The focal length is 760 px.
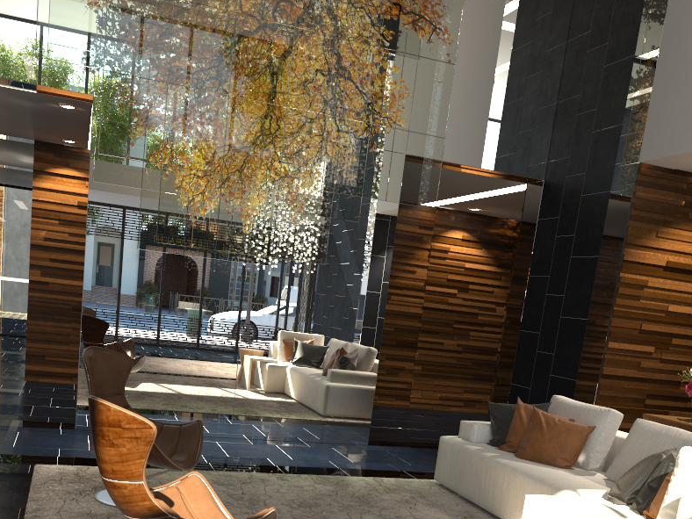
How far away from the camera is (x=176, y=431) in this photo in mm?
4749

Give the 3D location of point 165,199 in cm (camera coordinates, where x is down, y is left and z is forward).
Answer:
(-43, 136, 591)

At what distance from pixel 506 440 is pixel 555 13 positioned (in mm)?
4457

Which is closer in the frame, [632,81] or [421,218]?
[632,81]

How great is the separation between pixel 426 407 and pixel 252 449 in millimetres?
4756

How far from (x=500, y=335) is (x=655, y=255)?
14.9 feet

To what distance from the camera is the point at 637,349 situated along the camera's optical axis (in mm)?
6779

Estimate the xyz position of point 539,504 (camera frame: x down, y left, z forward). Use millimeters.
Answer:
(1272, -1030, 3858)

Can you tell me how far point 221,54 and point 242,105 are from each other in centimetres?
37

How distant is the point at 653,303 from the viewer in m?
6.84

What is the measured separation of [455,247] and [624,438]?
6.02m

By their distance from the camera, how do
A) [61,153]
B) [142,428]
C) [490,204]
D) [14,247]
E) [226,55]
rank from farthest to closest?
[14,247] → [490,204] → [61,153] → [226,55] → [142,428]

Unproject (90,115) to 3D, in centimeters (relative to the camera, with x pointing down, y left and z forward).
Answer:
(-129, 238, 746)

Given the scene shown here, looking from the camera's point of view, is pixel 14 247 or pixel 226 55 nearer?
pixel 226 55

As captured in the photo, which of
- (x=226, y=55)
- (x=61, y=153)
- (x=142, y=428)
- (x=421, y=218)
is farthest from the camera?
(x=421, y=218)

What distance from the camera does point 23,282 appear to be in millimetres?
14820

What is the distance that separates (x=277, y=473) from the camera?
5691mm

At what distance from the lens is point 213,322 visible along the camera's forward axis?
692 centimetres

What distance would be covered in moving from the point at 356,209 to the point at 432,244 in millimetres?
3671

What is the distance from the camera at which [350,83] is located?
6412 mm

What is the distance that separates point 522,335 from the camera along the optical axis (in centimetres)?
792

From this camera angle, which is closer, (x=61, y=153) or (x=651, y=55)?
(x=651, y=55)

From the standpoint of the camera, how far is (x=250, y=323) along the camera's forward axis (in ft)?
23.1
